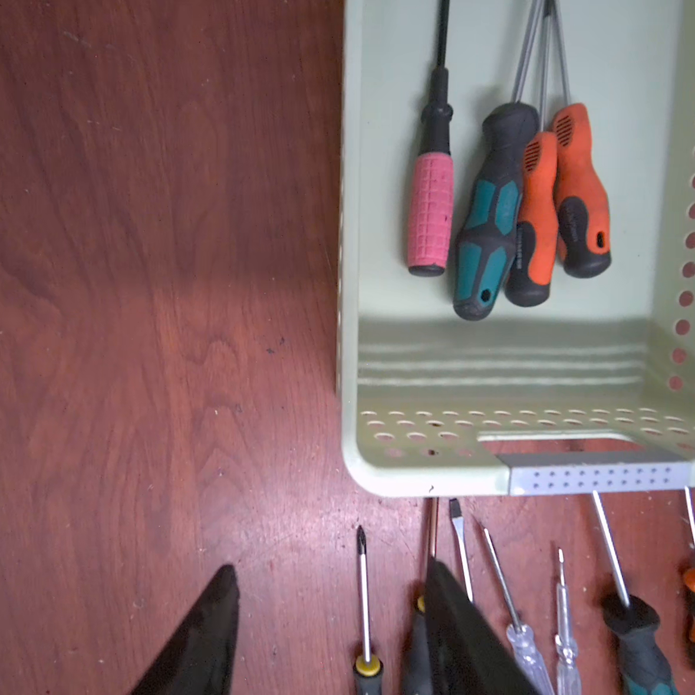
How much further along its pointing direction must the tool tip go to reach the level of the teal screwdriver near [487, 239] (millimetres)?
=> Approx. 134 millimetres.
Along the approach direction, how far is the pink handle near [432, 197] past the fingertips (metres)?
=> I'd say 0.147 metres.
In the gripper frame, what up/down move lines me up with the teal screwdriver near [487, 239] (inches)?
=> The up/down move of the end effector in its own frame that lines it up with the teal screwdriver near [487, 239] is 1.7 inches up.
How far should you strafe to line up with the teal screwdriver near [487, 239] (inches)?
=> Should be 2.9 inches to the right.
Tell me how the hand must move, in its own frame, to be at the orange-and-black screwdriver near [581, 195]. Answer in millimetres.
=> It's 128 millimetres to the right, 61 millimetres up and 156 millimetres forward in the gripper's frame.
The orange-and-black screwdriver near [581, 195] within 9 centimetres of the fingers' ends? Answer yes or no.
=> No
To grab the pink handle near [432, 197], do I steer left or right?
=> Hmm, right.
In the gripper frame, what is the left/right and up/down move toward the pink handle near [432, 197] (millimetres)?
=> In gripper coordinates, pointing the fingers straight at the pink handle near [432, 197] calls for a shift of 48 millimetres to the right and 61 millimetres up.
